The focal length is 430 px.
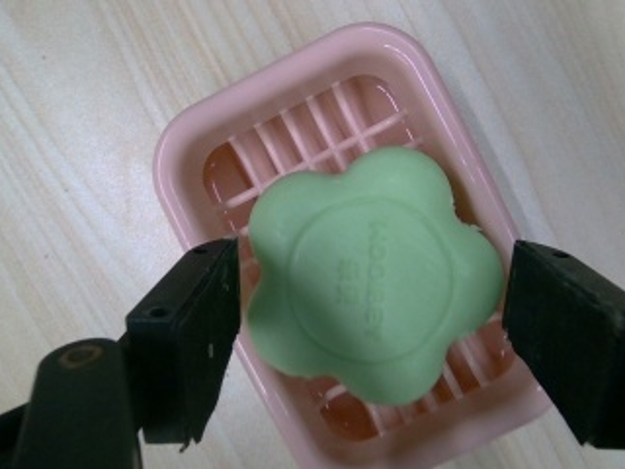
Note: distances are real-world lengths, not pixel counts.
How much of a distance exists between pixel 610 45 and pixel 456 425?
13.3cm

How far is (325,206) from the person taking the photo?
0.327 feet

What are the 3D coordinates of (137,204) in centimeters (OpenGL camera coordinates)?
(-6.3, 1.1, -15.5)

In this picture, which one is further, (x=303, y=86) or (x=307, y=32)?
(x=307, y=32)

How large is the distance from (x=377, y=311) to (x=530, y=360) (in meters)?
0.034

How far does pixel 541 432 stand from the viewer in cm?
14.8

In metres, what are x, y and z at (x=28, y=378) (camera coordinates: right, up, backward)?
(-0.106, -0.054, -0.163)

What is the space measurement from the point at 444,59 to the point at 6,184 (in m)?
0.163

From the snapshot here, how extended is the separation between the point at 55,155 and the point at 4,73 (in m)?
0.034

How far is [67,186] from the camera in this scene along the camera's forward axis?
15.7 centimetres

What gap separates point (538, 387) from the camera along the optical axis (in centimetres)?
11.6

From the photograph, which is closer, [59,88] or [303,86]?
[303,86]

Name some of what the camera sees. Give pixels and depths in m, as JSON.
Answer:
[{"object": "green flower-shaped soap", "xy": [372, 288], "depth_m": 0.099}, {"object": "pink slotted soap dish", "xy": [190, 147], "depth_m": 0.121}]

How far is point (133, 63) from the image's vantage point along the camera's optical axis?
15.2 centimetres

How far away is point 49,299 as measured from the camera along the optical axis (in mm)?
160

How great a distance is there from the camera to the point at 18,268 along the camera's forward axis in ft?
0.527

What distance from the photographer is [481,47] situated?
0.141 metres

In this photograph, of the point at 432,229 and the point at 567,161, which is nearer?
the point at 432,229
